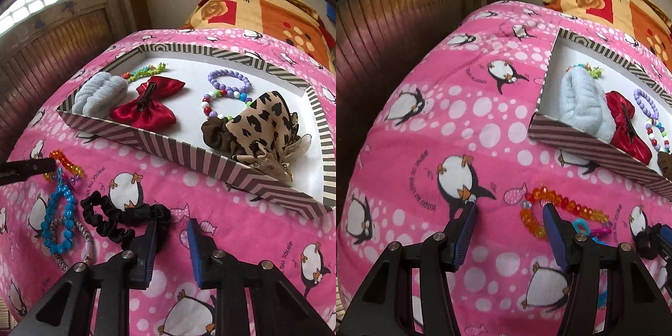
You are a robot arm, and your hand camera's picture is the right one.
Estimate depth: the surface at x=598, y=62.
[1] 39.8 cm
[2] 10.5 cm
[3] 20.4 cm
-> 3
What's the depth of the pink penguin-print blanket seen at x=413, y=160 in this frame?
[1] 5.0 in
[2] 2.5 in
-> 1
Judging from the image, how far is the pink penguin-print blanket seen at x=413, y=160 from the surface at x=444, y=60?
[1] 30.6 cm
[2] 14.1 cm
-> 2
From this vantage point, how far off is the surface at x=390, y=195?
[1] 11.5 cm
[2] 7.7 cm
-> 1
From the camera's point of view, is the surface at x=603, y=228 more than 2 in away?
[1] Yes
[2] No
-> 1
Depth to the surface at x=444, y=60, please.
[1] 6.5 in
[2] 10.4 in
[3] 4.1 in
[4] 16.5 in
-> 1
